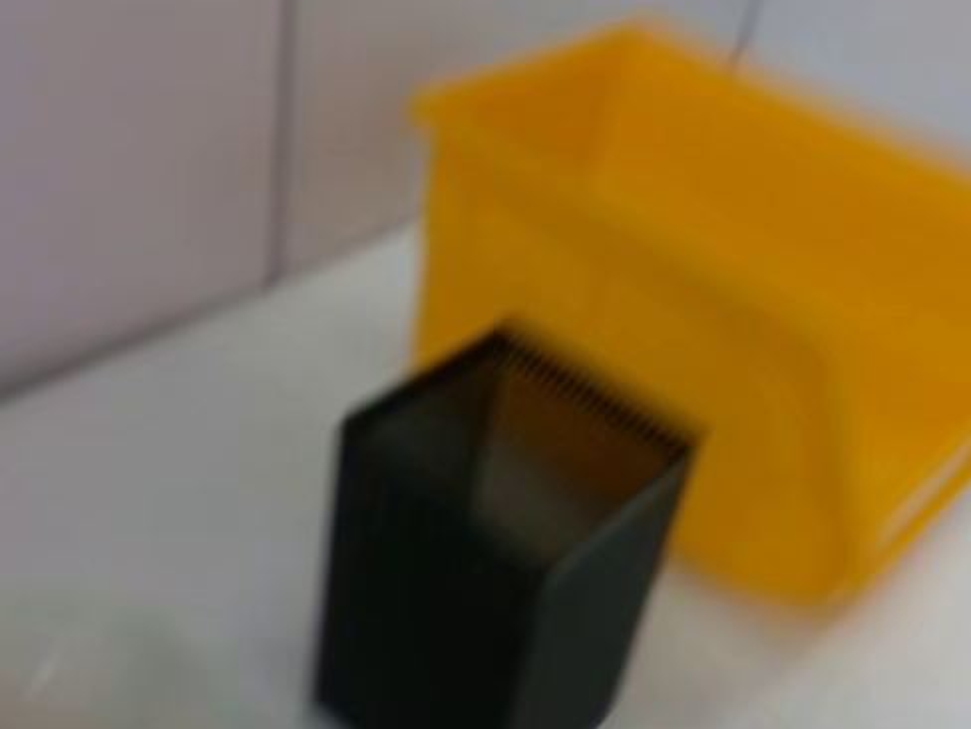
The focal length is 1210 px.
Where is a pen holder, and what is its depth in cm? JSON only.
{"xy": [494, 604], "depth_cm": 30.6}
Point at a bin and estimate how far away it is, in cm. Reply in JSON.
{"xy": [753, 395], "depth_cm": 39.0}
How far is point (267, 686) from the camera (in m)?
0.384
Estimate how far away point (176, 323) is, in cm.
51.4
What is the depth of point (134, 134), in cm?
46.0
